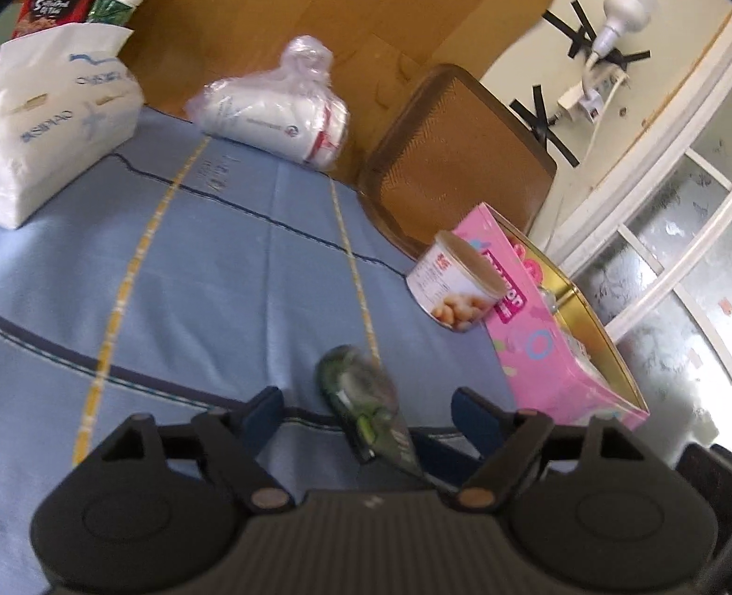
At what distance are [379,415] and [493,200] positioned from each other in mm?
484

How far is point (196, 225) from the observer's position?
20.0 cm

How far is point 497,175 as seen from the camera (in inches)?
19.87

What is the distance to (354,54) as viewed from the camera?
368 millimetres

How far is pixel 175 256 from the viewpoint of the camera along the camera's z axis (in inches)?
6.80

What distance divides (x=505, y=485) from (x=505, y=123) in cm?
53.6

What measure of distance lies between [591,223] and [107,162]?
0.821 meters

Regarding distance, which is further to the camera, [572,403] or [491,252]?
[491,252]

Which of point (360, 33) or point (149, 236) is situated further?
point (360, 33)

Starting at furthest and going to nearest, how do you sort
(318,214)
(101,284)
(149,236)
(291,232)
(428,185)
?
(428,185) → (318,214) → (291,232) → (149,236) → (101,284)

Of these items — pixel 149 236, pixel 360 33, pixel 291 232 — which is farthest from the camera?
pixel 360 33

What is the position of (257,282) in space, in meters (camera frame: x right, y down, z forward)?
(-0.064, -0.009, 0.199)

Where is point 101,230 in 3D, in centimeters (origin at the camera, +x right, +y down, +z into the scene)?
(-14.6, -3.8, 14.9)

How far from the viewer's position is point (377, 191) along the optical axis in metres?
0.446

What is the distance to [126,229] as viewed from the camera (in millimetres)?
161

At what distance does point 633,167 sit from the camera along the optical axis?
0.546 meters

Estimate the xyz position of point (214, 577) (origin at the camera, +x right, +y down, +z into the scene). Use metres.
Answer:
(-0.023, 0.041, 0.035)

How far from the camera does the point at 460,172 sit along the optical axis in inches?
18.82

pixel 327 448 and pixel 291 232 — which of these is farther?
pixel 291 232

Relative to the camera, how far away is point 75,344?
4.13 inches

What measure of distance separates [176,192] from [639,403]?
1.997 feet

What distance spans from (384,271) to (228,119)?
22.1cm

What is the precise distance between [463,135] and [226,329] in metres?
0.428
